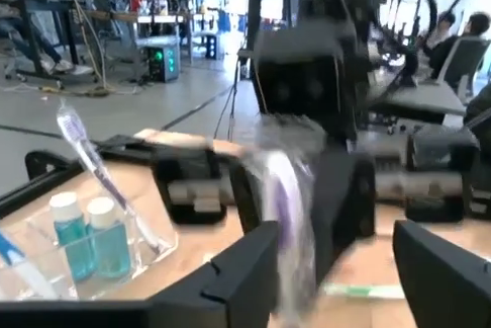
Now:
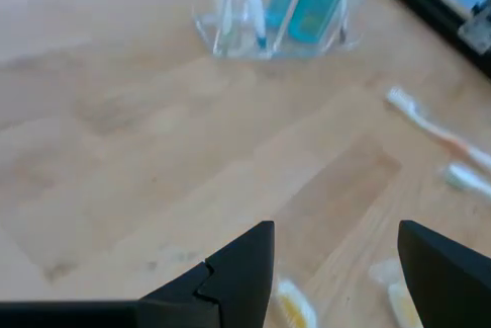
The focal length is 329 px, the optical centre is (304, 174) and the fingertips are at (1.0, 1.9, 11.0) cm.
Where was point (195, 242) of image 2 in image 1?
out of view
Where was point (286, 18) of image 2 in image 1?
[86, 269]
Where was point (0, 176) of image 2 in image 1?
out of view
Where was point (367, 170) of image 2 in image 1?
out of view
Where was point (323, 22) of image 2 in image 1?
[122, 256]
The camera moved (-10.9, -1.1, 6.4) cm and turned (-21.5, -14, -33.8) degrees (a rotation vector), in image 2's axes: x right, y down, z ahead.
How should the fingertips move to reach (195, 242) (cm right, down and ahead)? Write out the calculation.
In image 1: out of view, so can't triangulate
Estimated depth: about 19.3 cm
Right of the camera = (x - centre x) * depth / focal length = (195 - 304) * 19.3 / 329 = -6.4 cm
Down from the camera = (y - centre y) * depth / focal length = (242 - 174) * 19.3 / 329 = 4.0 cm
From the fingertips = (right, down, depth) - fingertips = (-6.4, 4.0, 19.3) - (1.0, 1.9, 11.0) = (-7.4, 2.1, 8.3) cm
Would the fingertips close on that exact spot? no
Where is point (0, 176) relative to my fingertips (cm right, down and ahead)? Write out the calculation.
In image 1: out of view, so can't triangulate
Estimated depth: about 17.0 cm
Right of the camera: about -16.0 cm
Down from the camera: about 0.1 cm
From the fingertips = (right, down, depth) - fingertips = (-16.0, 0.1, 17.0) - (1.0, 1.9, 11.0) = (-17.0, -1.8, 6.0) cm
Would the fingertips close on that exact spot? no
